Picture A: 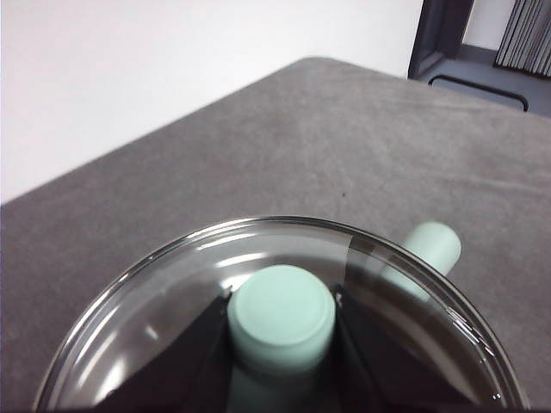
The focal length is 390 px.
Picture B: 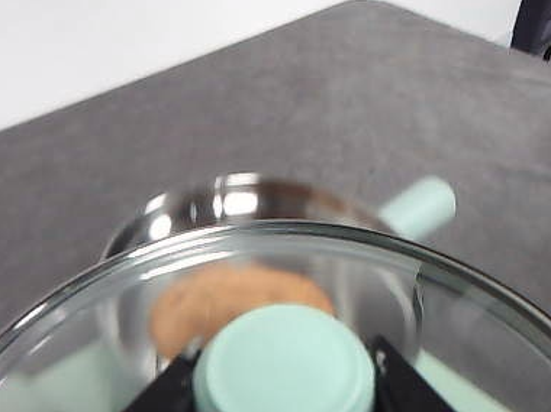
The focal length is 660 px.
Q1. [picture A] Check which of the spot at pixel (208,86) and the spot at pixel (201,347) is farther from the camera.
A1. the spot at pixel (208,86)

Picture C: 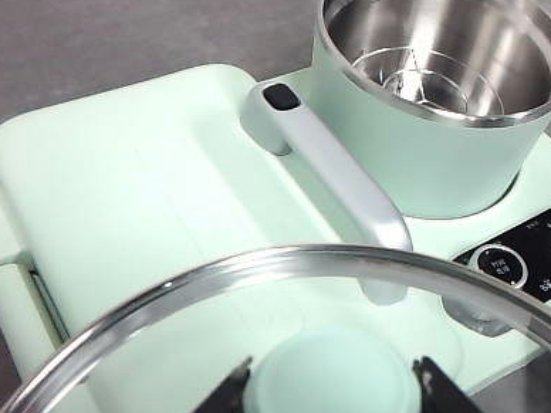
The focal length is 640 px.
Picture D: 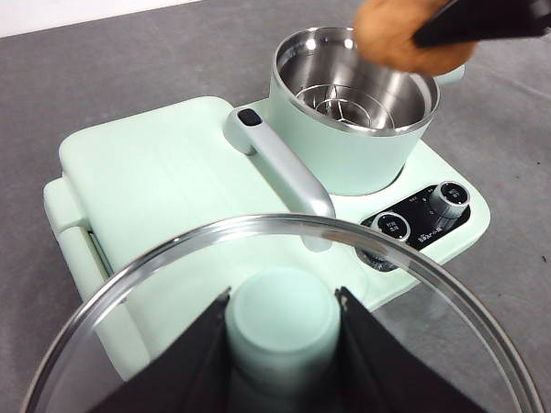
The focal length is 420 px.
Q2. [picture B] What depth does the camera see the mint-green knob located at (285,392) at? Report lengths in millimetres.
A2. 104 mm

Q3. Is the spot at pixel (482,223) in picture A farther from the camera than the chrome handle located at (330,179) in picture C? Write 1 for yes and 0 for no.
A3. 1

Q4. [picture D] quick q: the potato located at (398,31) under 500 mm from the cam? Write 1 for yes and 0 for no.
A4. 1

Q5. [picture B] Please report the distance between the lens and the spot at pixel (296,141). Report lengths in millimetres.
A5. 670 mm

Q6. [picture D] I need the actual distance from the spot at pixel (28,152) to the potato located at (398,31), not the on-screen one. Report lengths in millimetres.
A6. 399 mm

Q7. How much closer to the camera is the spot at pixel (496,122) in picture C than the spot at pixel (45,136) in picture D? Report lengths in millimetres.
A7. 136 mm

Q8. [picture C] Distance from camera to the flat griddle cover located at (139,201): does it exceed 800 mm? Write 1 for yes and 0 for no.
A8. 0

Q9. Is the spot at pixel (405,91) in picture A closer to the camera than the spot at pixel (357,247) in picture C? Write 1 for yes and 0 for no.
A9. 0

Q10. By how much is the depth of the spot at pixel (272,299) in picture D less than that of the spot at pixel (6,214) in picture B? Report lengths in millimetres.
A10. 442 mm

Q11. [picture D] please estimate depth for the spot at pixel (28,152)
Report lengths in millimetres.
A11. 457 mm

